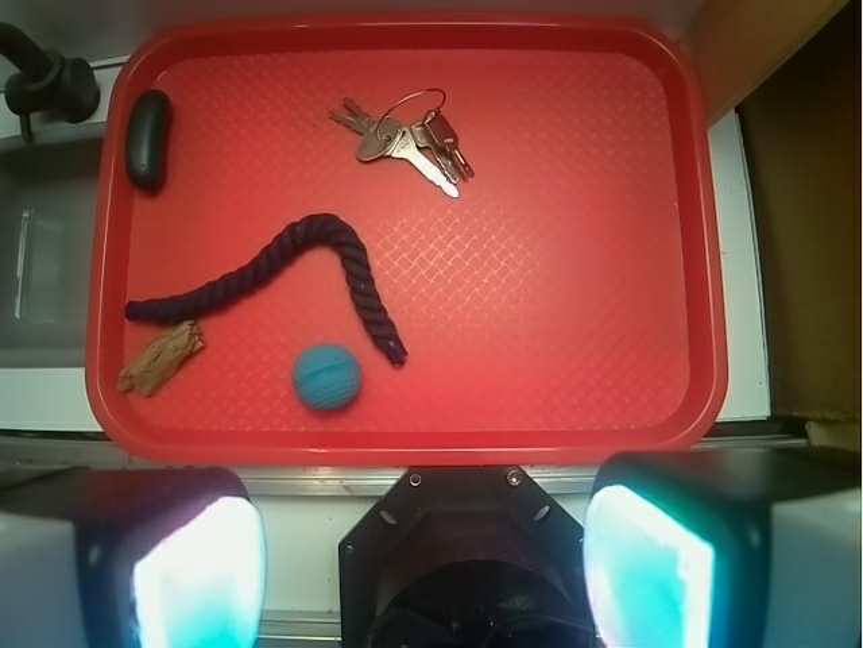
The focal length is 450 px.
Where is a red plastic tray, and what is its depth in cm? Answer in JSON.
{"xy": [553, 297], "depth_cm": 28.8}
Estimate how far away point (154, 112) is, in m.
0.290
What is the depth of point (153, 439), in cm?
27.4
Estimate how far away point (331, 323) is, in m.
0.289
